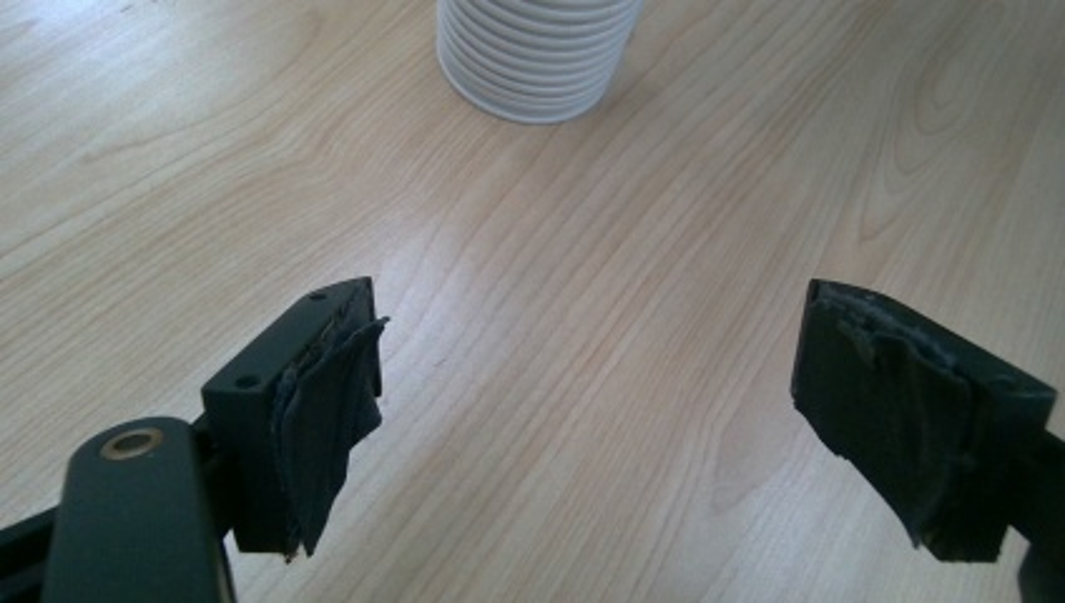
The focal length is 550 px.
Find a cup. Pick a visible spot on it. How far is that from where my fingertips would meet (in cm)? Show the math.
Where the fingertips would meet: at (578, 338), depth ~ 11.4 cm
Cup: at (526, 51), depth ~ 17.8 cm
Forward = object depth - fingertip depth = 17.8 - 11.4 = 6.4 cm
Right of the fingertips ~ -1.2 cm
Down from the fingertips ~ -9.0 cm
Total distance = sqrt(forward**2 + right**2 + down**2) = sqrt(6.4**2 + (-1.2)**2 + (-9.0)**2) = 11.1 cm
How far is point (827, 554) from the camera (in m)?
0.17
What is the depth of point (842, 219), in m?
0.22
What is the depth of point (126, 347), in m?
0.15
